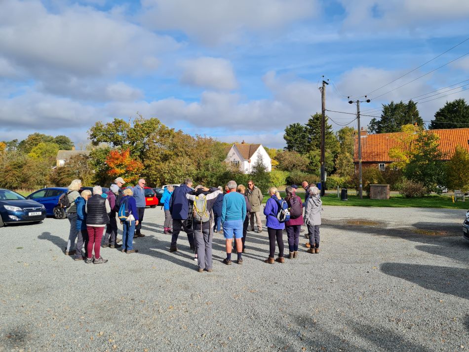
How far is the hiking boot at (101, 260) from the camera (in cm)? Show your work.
Opposite edges: (93, 261), (108, 260)
True size ≈ 31.8 cm
Size in the image = √((108 − 93)² + (261 − 260)²) = 15 px
Focal length ≈ 350 px
Distance from the camera = focal length × true size / size in the image = 350 × 31.8 / 15 = 742.0 cm
